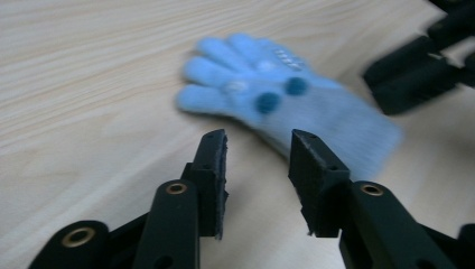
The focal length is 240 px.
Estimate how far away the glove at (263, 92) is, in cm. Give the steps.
Actual size: about 13.6 cm
Edge pixels: (189, 59), (393, 150)
Apparent size = sqrt((393 - 189)^2 + (150 - 59)^2) = 223 px
Distance from the camera = focal length * actual size / apparent size = 240 * 13.6 / 223 = 14.6 cm
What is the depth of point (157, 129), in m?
0.139
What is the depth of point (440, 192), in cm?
16.6
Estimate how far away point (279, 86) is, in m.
0.146
